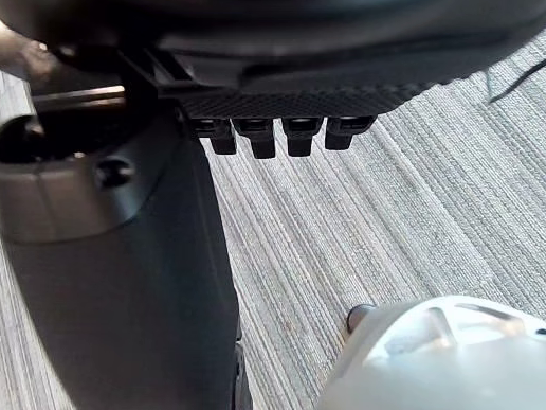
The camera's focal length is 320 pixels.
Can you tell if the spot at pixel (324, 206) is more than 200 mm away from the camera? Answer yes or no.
yes
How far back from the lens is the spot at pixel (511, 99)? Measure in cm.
Around 53.1 cm.
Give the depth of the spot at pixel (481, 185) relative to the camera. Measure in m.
About 0.519 m from the camera.
